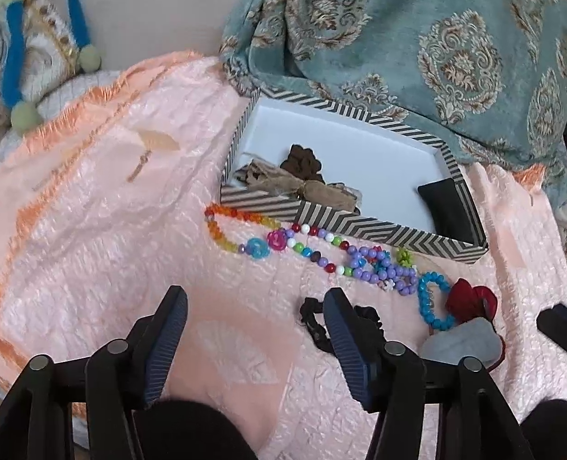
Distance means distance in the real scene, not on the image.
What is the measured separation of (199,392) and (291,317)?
0.096 m

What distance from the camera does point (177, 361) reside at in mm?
188

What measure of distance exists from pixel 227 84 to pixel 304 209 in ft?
1.063

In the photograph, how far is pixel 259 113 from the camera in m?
0.404

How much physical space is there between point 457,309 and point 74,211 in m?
0.420

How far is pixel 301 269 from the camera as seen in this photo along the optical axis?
0.852ft

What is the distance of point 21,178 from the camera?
0.843 ft

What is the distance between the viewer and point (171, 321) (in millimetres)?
91

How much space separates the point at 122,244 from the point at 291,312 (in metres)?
0.158

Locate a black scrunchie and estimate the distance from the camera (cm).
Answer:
[309,319], 22.4 cm

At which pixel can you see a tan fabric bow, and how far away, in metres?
[294, 185], 0.282 metres

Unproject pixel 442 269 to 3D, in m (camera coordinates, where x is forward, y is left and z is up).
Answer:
(0.297, -0.191, -0.047)

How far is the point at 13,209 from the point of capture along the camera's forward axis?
0.228 meters

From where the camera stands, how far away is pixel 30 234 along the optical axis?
214 mm

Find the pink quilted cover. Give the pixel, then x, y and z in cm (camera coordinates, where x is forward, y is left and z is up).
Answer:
(83,247), at (20.5, 17.6, -1.6)

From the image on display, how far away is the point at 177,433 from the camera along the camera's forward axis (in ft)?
0.493

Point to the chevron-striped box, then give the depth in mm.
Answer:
[350,219], 274 mm

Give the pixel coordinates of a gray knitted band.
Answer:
(464, 341)

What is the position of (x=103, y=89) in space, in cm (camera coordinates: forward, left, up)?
(37.7, 30.7, 24.8)

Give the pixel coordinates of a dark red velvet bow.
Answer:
(472, 297)

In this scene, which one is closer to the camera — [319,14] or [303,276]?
[303,276]

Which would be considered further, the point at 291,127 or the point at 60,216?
the point at 291,127

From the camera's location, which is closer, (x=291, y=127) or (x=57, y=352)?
(x=57, y=352)
